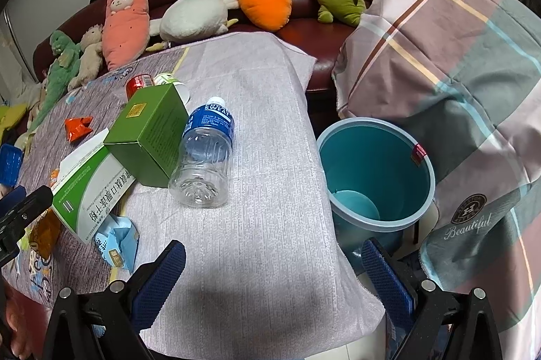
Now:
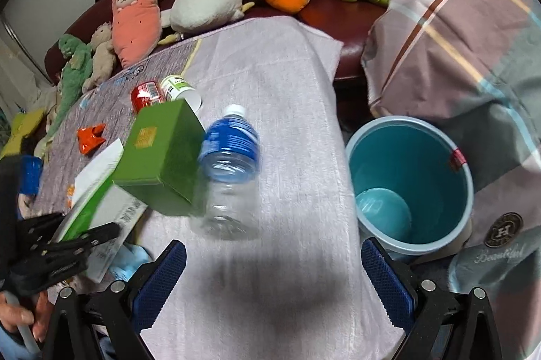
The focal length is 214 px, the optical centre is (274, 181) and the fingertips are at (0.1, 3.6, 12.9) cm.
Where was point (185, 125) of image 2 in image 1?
[172, 105]
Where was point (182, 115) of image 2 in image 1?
[169, 96]
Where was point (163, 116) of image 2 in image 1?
[153, 95]
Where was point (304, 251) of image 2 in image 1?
[282, 215]
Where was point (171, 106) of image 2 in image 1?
[161, 88]
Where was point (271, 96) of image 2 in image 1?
[252, 95]
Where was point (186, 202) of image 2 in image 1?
[166, 177]
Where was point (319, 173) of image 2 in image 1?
[294, 152]
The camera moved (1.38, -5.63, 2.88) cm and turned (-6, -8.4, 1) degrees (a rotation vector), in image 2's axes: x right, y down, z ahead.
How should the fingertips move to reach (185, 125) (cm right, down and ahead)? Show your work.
Match in image 1: (172, 105)
Lens distortion: too large to triangulate
Depth by eye ≈ 20.1 cm
Right of the camera ≈ -9.0 cm
Down from the camera ≈ -5.8 cm
From the fingertips = (right, down, depth) − fingertips = (-9.0, -5.8, 20.1) − (0.1, 3.6, 12.9) = (-9.1, -9.4, 7.2) cm
Between the fingers? no
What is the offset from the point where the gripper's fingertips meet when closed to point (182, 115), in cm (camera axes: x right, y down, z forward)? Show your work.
Match in image 1: (169, 96)
Lens distortion: too large to triangulate
Depth by eye ≈ 19.5 cm
Right of the camera ≈ -9.3 cm
Down from the camera ≈ -6.7 cm
From the fingertips = (right, down, depth) − fingertips = (-9.3, -6.7, 19.5) − (0.1, 3.6, 12.9) = (-9.4, -10.3, 6.6) cm
Between the fingers? no
